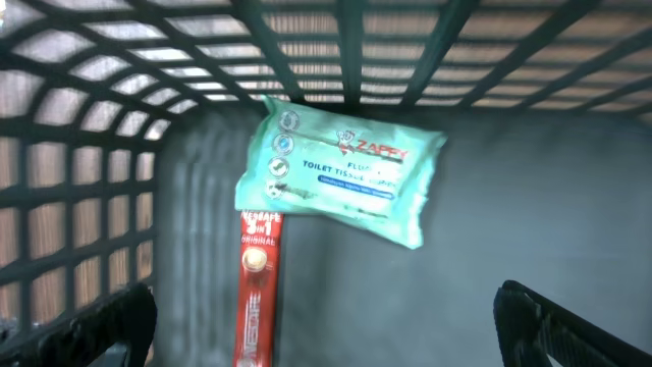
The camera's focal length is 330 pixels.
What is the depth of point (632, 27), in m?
0.116
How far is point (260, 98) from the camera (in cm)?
21.9
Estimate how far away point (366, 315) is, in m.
0.241
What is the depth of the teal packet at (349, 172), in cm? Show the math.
True span ≈ 12.1 cm
Opposite edges: (248, 150), (427, 190)
Span in the image = √((427 - 248)² + (190 - 150)²) = 183 px
Depth = focal length × true span / span in the image = 330 × 12.1 / 183 = 21.8 cm
